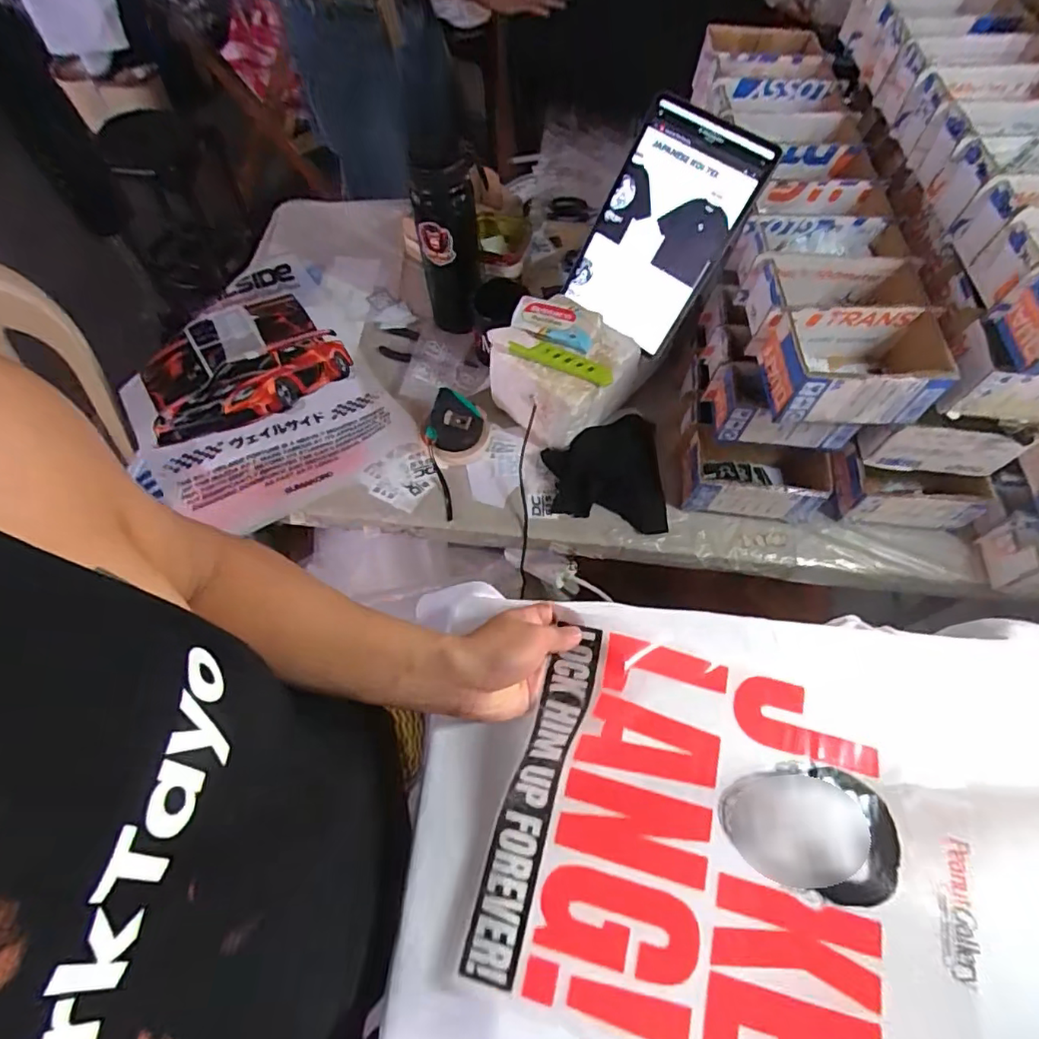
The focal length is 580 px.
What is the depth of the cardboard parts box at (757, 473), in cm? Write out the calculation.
Opposite edges: (682, 466), (833, 485)
Actual size ≈ 18.8 cm
Size in the image = √((833 - 682)² + (485 - 466)²) = 152 px
Distance = focal length × actual size / size in the image = 580 × 18.8 / 152 = 71.7 cm
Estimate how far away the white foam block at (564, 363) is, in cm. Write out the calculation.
Opposite edges: (520, 300), (623, 404)
Actual size ≈ 19.2 cm
Size in the image = √((623 - 520)² + (404 - 300)²) = 146 px
Distance = focal length × actual size / size in the image = 580 × 19.2 / 146 = 76.3 cm
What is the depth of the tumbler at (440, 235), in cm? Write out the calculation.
Opposite edges: (439, 168), (462, 334)
Actual size ≈ 22.2 cm
Size in the image = √((462 - 439)² + (334 - 168)²) = 168 px
Distance = focal length × actual size / size in the image = 580 × 22.2 / 168 = 76.6 cm
